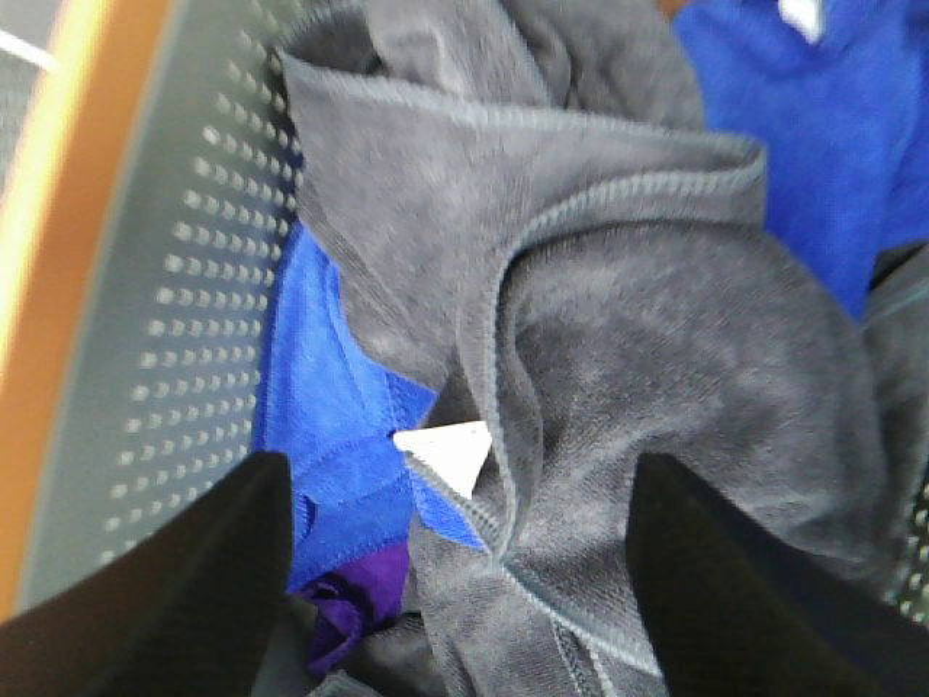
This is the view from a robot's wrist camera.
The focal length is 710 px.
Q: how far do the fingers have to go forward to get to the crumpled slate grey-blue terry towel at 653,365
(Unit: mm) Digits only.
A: 87
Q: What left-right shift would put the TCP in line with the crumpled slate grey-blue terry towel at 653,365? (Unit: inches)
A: 2.2 to the right
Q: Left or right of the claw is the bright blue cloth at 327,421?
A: left
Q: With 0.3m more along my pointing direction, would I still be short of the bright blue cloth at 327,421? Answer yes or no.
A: no
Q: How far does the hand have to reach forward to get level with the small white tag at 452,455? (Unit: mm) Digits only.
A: 69
